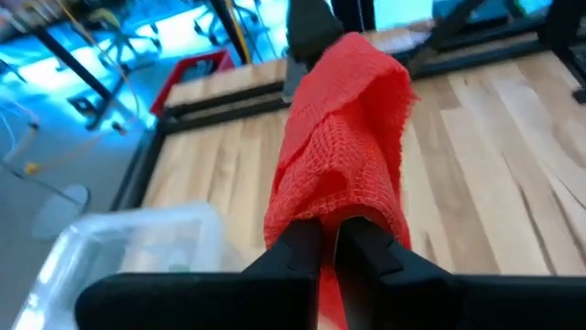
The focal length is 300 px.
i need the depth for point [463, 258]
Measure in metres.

0.333 m

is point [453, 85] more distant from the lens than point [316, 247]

Yes

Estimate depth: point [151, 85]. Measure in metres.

2.468 m

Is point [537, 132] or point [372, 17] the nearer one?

Point [537, 132]

